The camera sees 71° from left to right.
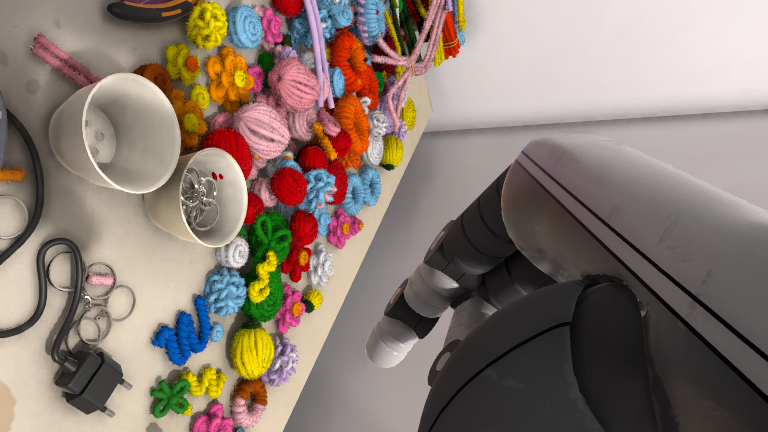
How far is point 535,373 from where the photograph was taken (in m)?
0.099

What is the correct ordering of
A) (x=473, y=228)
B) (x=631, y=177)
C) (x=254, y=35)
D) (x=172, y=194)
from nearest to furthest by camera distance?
(x=631, y=177) → (x=473, y=228) → (x=172, y=194) → (x=254, y=35)

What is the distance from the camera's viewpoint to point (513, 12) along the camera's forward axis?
874mm

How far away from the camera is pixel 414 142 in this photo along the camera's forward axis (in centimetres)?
89.6

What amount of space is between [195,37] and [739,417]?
0.428 metres

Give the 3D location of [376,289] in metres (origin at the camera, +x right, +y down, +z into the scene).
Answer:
(-0.011, 0.105, 0.765)

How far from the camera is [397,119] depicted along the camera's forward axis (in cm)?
68.2

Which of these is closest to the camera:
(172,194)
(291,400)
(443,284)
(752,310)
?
(752,310)

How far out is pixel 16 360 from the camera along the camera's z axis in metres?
0.300

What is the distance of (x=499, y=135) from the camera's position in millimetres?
997

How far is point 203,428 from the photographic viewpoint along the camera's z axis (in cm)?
42.1

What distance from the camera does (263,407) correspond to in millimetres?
489

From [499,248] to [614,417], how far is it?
10.4 centimetres

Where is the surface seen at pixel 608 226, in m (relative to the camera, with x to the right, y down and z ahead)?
(0.046, 0.002, 0.109)

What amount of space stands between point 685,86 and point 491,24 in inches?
12.96

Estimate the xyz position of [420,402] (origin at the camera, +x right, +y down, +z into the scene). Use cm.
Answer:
(4.1, 21.1, 60.6)

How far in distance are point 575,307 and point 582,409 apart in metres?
0.019

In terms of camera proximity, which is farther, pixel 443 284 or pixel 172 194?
pixel 172 194

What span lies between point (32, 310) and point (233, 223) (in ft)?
0.466

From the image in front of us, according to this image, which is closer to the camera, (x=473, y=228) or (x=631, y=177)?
(x=631, y=177)

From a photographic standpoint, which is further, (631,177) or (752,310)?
(631,177)

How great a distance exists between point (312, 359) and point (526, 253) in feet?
1.578

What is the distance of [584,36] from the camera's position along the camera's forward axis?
34.05 inches
